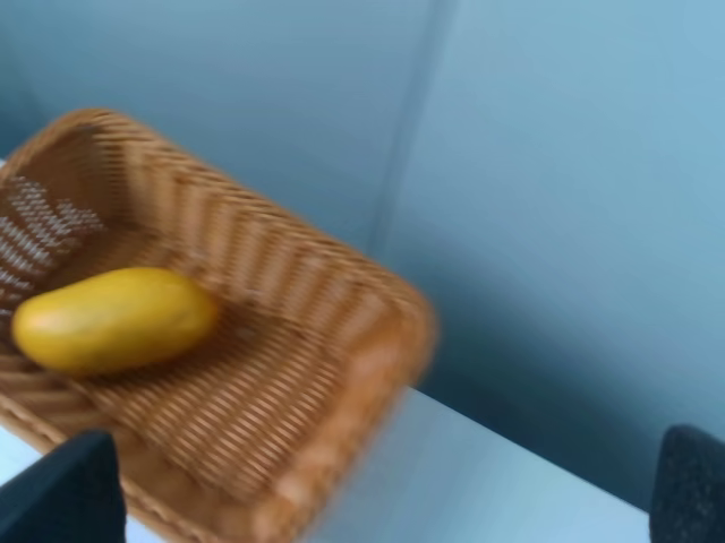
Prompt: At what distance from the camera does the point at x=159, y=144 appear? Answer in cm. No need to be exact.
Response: Approximately 50 cm.

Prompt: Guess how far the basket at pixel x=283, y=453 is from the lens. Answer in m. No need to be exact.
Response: It's roughly 0.48 m from the lens.

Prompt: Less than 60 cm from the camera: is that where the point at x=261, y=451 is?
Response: yes

